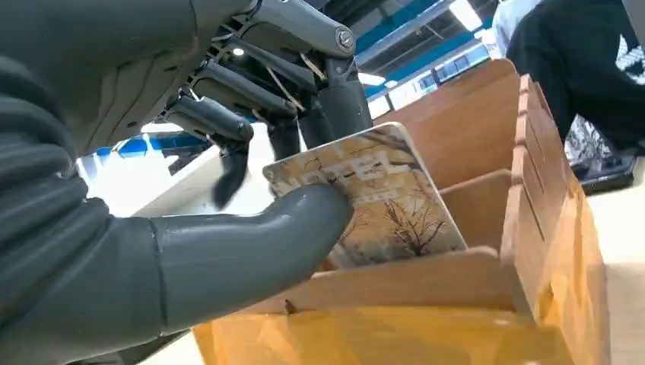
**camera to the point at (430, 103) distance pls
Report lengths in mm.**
226

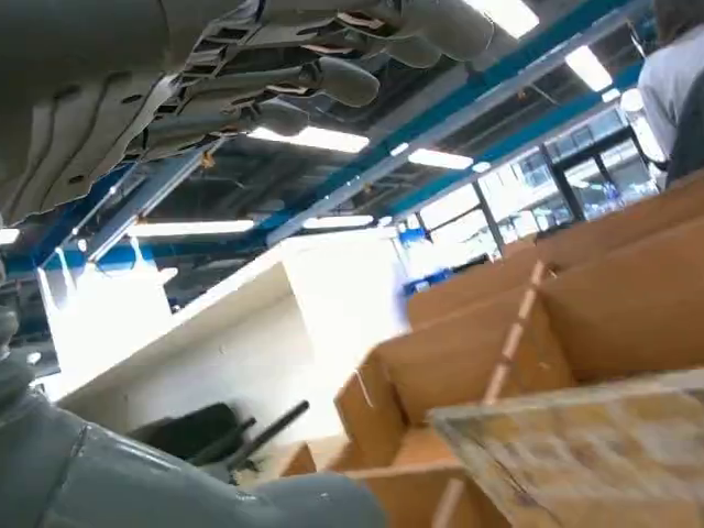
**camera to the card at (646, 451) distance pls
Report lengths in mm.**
70

